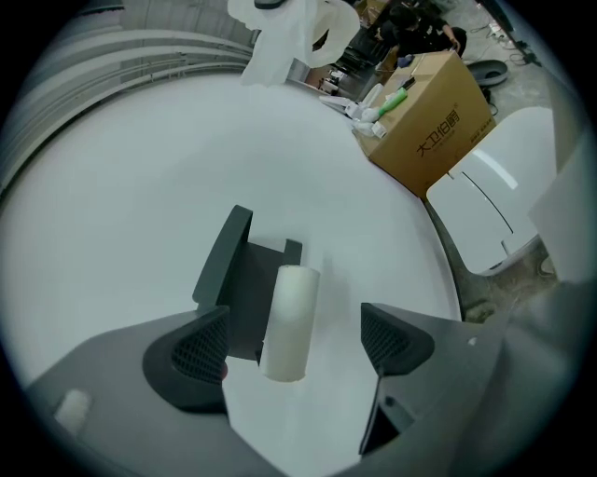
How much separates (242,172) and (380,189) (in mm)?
514

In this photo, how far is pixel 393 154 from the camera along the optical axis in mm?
555

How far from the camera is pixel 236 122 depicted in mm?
410

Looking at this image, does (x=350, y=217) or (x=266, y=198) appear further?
(x=350, y=217)

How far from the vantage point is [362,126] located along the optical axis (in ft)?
2.313

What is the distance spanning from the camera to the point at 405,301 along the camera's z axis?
29.4 cm

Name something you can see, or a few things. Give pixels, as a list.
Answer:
- holder [238, 279]
- old roll [287, 311]

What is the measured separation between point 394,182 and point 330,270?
0.690 metres

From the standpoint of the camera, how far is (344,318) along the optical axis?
0.737ft

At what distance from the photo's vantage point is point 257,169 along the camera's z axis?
32.3cm

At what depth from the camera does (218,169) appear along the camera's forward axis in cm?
27.9

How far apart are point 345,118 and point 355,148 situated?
730 mm

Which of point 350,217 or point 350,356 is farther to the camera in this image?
point 350,217

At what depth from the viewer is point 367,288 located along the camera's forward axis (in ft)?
0.887

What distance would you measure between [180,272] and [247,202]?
0.171m

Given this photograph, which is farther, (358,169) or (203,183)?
(358,169)

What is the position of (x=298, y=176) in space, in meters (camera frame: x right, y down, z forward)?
(0.000, -0.168, 0.359)

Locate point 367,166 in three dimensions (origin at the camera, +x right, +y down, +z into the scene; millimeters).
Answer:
(332, -351, 594)
